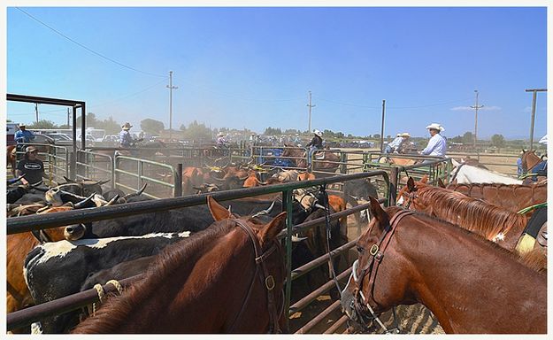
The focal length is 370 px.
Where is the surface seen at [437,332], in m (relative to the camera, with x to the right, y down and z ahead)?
(1.72, 1.73, 3.92)

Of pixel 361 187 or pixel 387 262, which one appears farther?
pixel 361 187

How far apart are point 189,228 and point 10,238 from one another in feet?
5.40

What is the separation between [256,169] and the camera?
1102cm

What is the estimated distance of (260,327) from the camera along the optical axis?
1622mm

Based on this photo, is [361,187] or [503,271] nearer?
[503,271]

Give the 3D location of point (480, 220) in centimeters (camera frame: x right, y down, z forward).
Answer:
(167, 41, 301)

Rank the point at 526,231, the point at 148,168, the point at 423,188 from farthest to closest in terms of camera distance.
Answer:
the point at 148,168
the point at 423,188
the point at 526,231

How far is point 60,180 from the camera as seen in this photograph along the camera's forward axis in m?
11.3

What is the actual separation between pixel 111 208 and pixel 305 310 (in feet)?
11.1

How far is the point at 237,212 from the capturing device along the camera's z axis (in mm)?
5086

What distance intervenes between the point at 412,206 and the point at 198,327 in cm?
308

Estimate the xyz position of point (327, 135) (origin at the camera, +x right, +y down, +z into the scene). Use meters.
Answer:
(9.35, -6.20, 67.00)

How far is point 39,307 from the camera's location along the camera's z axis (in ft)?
4.69

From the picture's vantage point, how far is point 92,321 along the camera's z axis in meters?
1.22

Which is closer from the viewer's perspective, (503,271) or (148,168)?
(503,271)

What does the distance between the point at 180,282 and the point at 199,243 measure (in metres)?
0.18

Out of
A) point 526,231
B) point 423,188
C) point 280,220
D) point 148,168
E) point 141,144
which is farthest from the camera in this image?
point 141,144

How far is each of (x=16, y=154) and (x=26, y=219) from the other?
1219cm

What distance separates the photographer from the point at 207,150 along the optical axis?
49.9ft

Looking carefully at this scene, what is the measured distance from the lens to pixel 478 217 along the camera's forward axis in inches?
119

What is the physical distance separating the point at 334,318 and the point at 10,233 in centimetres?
370

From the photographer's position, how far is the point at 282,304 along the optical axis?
5.86ft
